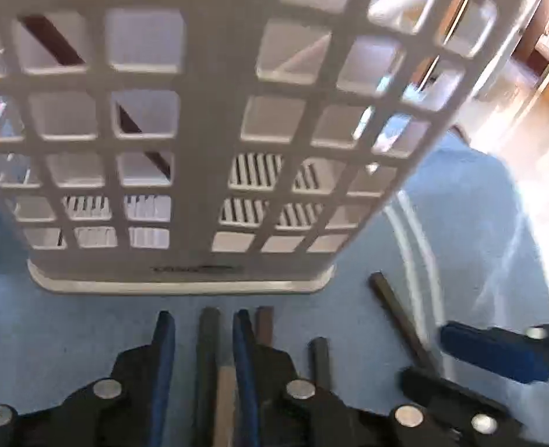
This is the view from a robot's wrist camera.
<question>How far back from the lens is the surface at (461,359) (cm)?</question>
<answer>15.5 cm</answer>
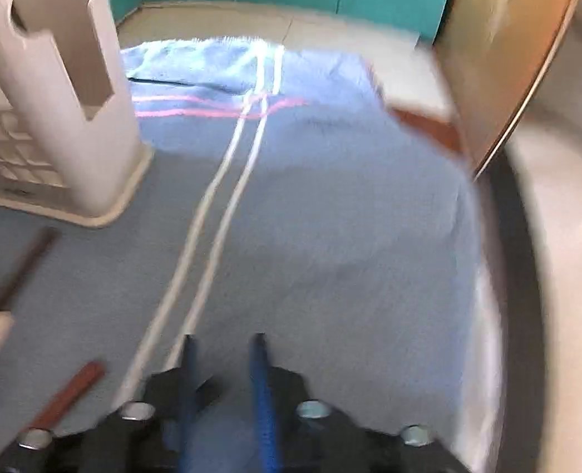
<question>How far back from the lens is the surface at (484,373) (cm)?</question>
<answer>13.0 cm</answer>
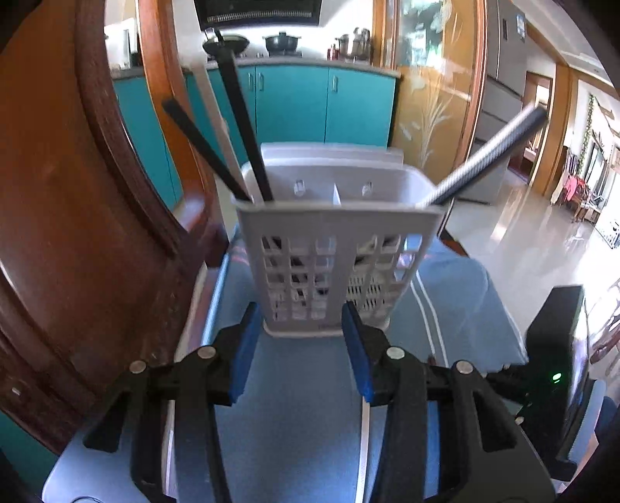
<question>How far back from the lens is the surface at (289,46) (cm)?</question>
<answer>107.2 cm</answer>
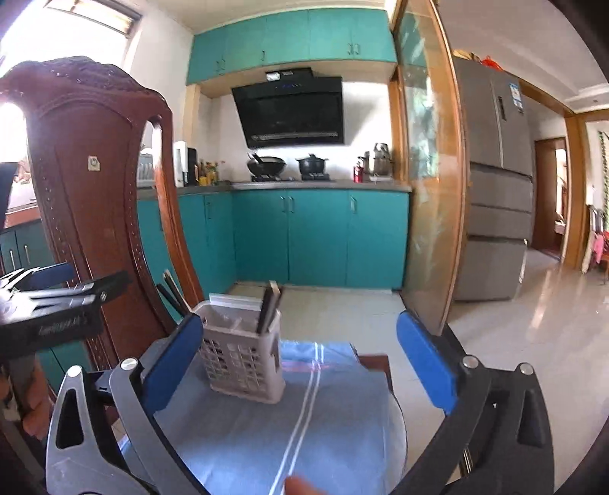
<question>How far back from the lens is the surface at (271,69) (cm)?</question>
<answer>145.6 cm</answer>
